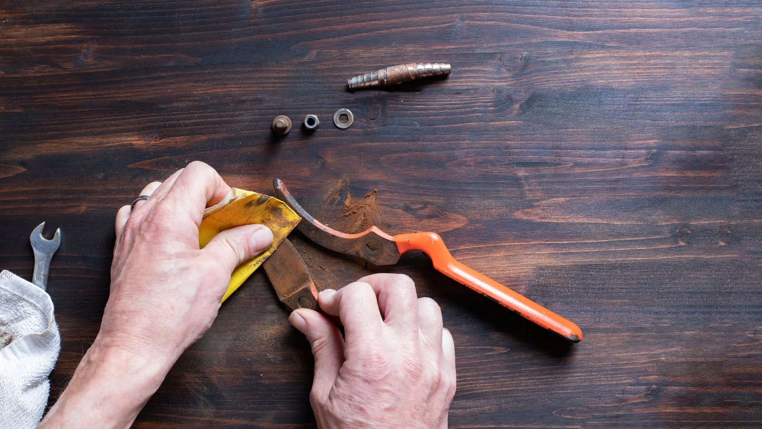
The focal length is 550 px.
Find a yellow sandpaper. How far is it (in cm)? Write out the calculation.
Position in the image: (247, 215)
Endpoints: (201, 247), (279, 200)
Span in the image = √((279 − 201)² + (247 − 200)²) = 91 px
Actual span ≈ 5.5 cm
Depth = focal length × actual span / span in the image = 550 × 5.5 / 91 = 33.2 cm
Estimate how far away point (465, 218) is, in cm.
35.9
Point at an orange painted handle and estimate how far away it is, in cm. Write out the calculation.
Position in the image: (486, 284)
Endpoints: (396, 235), (580, 339)
Span in the image = √((580 − 396)² + (339 − 235)²) = 211 px
Actual span ≈ 13.1 cm
Depth = focal length × actual span / span in the image = 550 × 13.1 / 211 = 34.1 cm
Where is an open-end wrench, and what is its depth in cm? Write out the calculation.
Position in the image: (43, 254)
Endpoints: (40, 287), (44, 222)
Span in the image = √((44 − 40)² + (287 − 222)²) = 65 px
Actual span ≈ 4.2 cm
Depth = focal length × actual span / span in the image = 550 × 4.2 / 65 = 35.5 cm
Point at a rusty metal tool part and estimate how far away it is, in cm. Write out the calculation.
Position in the image: (440, 260)
Endpoints: (275, 193), (581, 333)
Span in the image = √((581 − 275)² + (333 − 193)²) = 337 px
Actual span ≈ 20.9 cm
Depth = focal length × actual span / span in the image = 550 × 20.9 / 337 = 34.1 cm
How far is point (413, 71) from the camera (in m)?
0.350
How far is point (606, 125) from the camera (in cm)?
36.4
